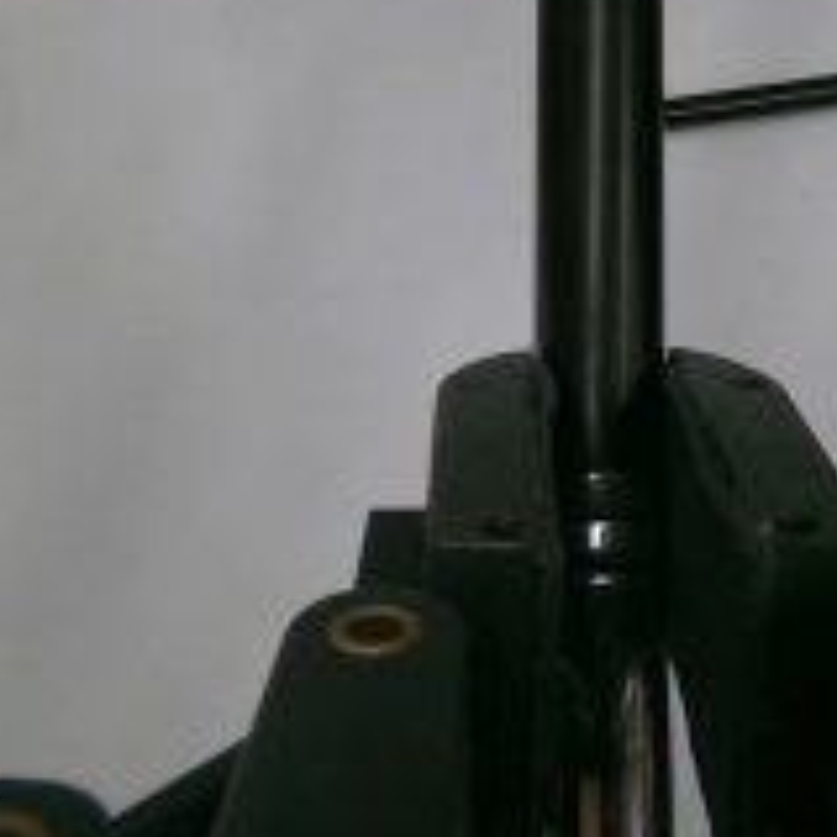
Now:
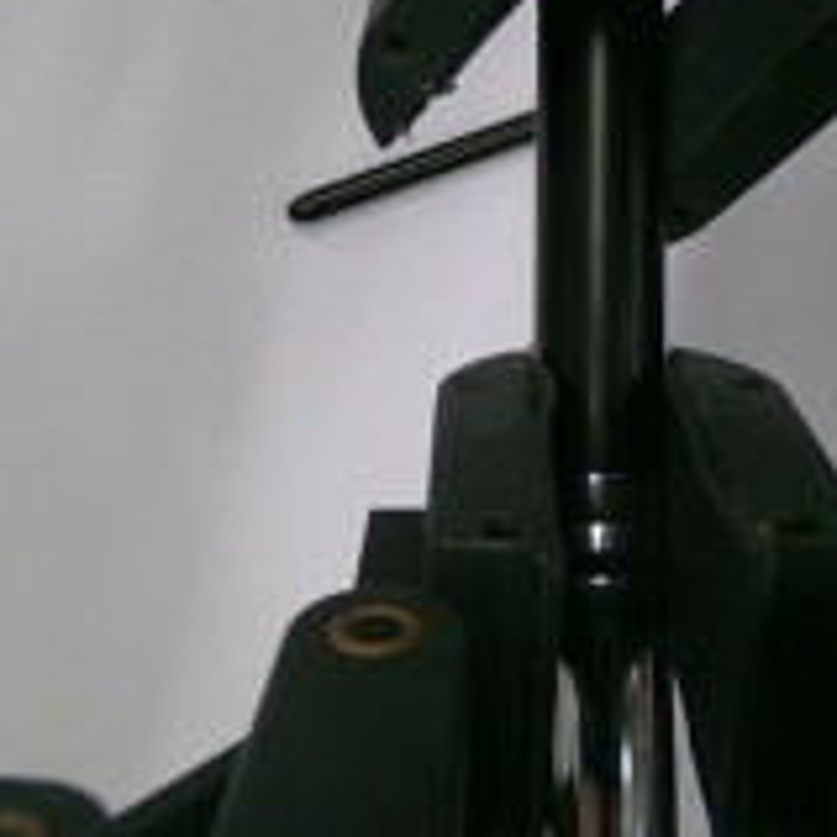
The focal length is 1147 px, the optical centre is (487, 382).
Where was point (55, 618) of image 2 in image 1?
[280, 478]
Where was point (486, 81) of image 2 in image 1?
[812, 42]
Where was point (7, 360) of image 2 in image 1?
[283, 214]
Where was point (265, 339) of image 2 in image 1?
hidden
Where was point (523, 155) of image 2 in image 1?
out of view
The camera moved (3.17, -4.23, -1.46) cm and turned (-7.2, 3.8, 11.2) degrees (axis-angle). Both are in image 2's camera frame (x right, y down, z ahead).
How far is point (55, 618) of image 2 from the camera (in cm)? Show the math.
Same point in image 1: (280, 478)
Lens distortion: small
With the camera's turn undone = (280, 478) rotated by (7.2, -3.8, -11.2) degrees = (211, 381)
Shift in y = 381 - 618 = -237 px
Pixels from centre = 381 - 382 = -1 px
Depth = (focal length · move down - pixels from centre · move ahead) / shift = (1147 · (-4.23) - (-1) · (-1.46)) / (-237) = (-4851.81 - 1.46) / (-237) = -4853.27 / (-237) = 20.5 cm
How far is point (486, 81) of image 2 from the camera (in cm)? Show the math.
Same point in image 1: (812, 42)
Lens distortion: small
With the camera's turn undone = (812, 42) rotated by (7.2, -3.8, -11.2) degrees = (657, -167)
Shift in y = -167 - 81 = -248 px
Pixels from centre = -167 - 382 = -549 px
Depth = (focal length · move down - pixels from centre · move ahead) / shift = (1147 · (-4.23) - (-549) · (-1.46)) / (-248) = (-4851.81 - 801.54) / (-248) = -5653.35 / (-248) = 22.8 cm
